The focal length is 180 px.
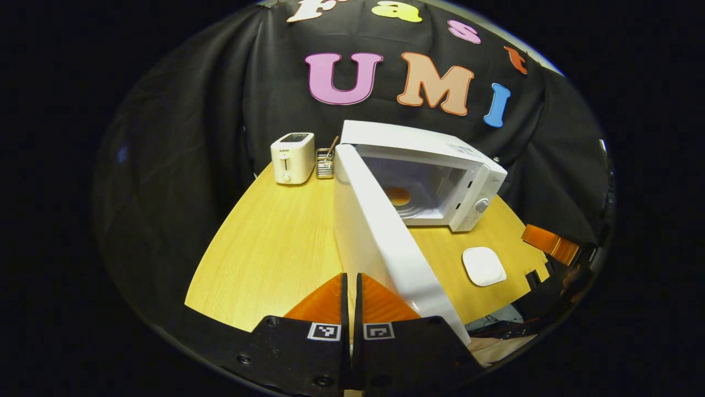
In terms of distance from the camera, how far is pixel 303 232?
418 millimetres

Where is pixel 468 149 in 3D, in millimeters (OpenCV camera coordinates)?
(313, -161, 379)

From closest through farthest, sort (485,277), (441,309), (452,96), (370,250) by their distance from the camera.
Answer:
(441,309), (370,250), (485,277), (452,96)

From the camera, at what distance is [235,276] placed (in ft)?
0.907

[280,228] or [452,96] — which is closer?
[280,228]

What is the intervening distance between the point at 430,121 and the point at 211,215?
0.959m

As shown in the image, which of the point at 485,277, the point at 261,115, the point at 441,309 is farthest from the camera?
the point at 261,115

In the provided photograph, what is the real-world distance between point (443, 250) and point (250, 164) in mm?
907

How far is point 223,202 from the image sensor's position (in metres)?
0.561

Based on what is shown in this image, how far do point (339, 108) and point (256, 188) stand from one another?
1.631ft

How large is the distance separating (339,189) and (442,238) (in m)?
0.319

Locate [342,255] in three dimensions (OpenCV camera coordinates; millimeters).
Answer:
(-19, 119, 330)

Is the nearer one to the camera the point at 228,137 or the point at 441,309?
the point at 441,309

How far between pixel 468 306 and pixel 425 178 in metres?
0.439

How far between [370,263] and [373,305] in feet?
0.229

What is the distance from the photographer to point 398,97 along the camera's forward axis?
0.581 metres

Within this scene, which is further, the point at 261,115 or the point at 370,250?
the point at 261,115

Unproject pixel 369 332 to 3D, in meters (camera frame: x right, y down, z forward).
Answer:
(0.008, 0.072, 0.063)

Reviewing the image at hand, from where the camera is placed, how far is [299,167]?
22.13 inches

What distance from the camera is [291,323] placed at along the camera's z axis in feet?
0.215

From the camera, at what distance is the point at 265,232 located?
396 mm

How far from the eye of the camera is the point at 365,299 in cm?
10.2

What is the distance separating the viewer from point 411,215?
44.4 cm
